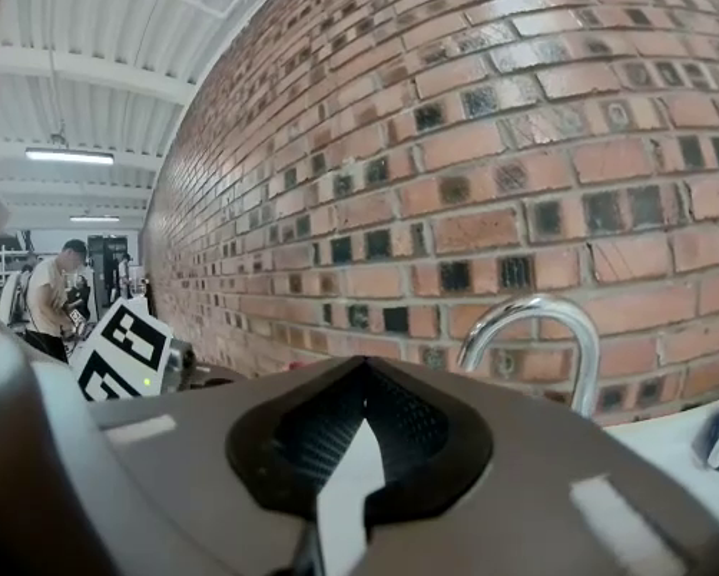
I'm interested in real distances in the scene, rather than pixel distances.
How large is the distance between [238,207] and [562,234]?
2.545 feet

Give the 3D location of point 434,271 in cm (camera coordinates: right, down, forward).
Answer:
(10.7, -2.2, 29.7)

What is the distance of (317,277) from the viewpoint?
17.08 inches

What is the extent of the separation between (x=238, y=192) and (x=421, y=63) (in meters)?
0.618

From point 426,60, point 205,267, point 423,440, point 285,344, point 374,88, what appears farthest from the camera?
point 205,267

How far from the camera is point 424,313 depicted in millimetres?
317

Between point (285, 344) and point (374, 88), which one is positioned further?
point (285, 344)

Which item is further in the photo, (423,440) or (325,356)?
(325,356)

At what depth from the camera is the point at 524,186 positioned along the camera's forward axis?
208 millimetres

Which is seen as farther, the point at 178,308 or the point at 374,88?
the point at 178,308

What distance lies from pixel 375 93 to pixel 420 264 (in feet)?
1.027

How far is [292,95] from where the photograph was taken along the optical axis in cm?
40.5

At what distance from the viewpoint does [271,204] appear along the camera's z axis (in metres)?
0.495

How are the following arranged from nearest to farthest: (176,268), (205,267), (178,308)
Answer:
(205,267) → (176,268) → (178,308)

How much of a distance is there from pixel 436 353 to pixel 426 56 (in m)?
0.483

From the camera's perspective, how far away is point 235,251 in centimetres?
64.2

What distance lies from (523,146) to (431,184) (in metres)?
0.134

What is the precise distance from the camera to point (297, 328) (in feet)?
1.638

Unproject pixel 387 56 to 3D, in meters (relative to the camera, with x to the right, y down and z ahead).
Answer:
(0.050, -0.417, 0.259)

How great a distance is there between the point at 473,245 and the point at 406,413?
0.244m

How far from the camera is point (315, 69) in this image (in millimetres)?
353

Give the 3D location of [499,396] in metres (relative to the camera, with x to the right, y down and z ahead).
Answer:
(0.050, 0.041, 0.068)

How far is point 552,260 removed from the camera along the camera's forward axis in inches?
8.16
